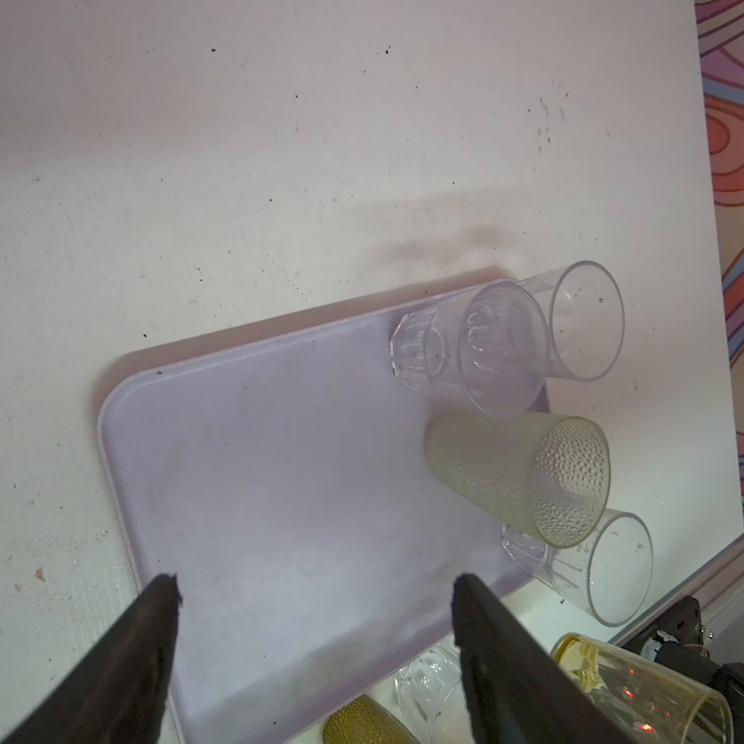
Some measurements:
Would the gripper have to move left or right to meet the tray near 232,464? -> Left.
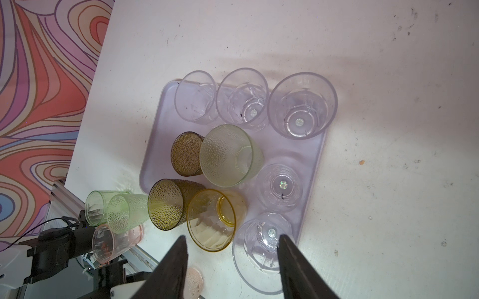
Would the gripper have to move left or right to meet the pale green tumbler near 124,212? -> Left.
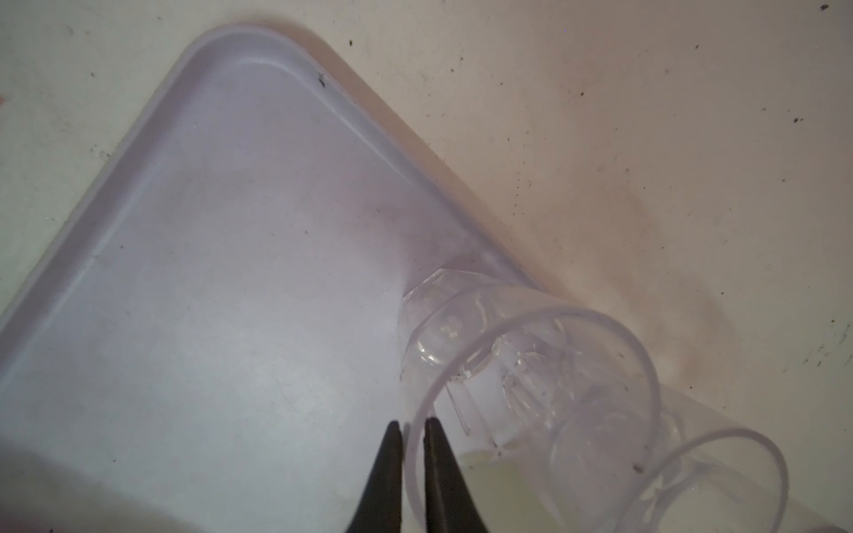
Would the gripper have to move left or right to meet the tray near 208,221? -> Left.
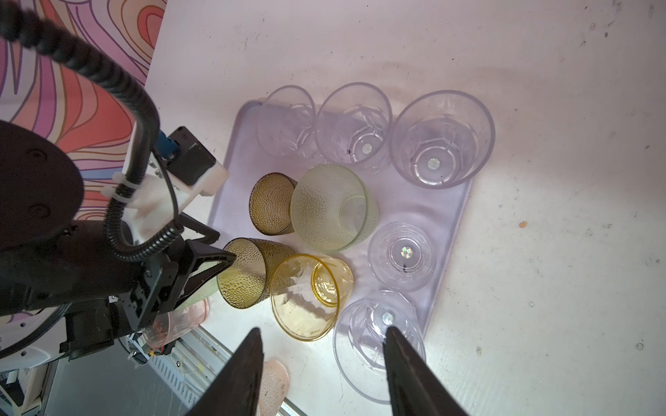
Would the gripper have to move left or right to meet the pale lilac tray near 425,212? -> Right.
